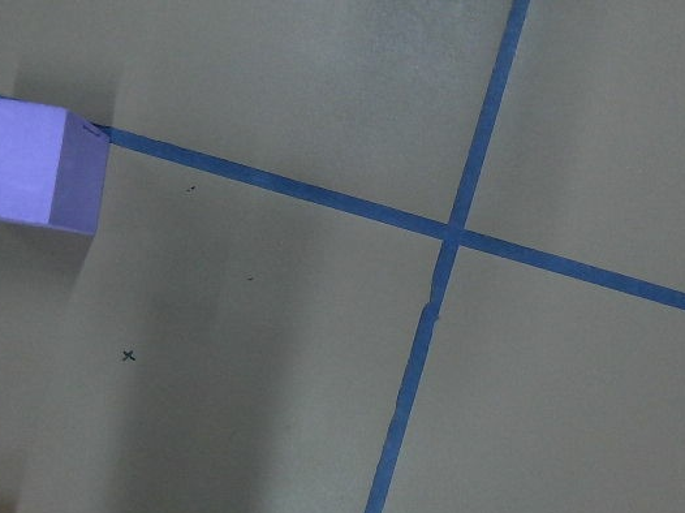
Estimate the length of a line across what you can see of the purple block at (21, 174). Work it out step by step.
Actual size ≈ 6.0 cm
Opposite edges: (14, 222), (32, 103)
Size in pixels = √((32 - 14)² + (222 - 103)²) = 120 px
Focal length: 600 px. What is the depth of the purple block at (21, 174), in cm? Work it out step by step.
Distance = focal length × actual size / size in pixels = 600 × 6.0 / 120 = 30.0 cm
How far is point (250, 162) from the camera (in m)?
0.363
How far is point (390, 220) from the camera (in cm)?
36.3
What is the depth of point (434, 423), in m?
0.360
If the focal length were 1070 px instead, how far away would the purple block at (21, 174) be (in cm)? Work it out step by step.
Distance = focal length × actual size / size in pixels = 1070 × 6.0 / 120 = 53.5 cm
